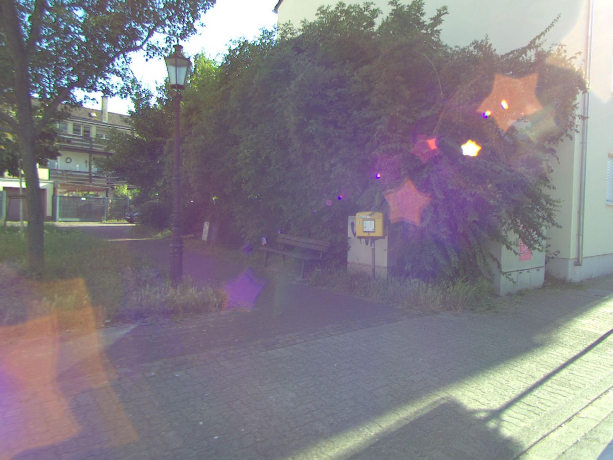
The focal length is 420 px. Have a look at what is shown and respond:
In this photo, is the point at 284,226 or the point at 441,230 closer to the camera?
the point at 441,230

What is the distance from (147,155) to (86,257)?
31.7ft

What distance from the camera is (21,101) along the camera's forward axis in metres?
6.96

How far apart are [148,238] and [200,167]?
5460 millimetres

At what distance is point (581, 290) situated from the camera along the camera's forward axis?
8.99 m

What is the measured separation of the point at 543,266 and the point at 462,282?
9.67ft

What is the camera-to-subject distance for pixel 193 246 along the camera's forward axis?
1361cm

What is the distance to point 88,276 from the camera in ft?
26.0

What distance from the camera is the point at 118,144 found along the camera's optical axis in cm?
1890

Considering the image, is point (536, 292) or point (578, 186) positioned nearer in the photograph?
point (536, 292)

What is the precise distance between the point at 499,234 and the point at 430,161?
1747mm

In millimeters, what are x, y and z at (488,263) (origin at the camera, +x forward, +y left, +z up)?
(7906, -3335, -590)

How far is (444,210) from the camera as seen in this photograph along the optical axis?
6.92 meters

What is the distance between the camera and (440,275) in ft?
24.1

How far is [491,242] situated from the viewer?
790 centimetres

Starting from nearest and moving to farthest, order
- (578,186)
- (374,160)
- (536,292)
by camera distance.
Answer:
(374,160) → (536,292) → (578,186)

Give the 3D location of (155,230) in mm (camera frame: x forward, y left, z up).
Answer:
(17531, 6295, -31)

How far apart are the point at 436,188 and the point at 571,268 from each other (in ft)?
16.0

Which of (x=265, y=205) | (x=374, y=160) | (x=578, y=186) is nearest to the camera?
(x=374, y=160)

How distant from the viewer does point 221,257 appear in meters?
11.9

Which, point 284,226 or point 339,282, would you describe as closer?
point 339,282

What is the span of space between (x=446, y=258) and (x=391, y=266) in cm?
163

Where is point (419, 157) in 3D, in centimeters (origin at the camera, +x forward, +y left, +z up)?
(722, -192, 118)
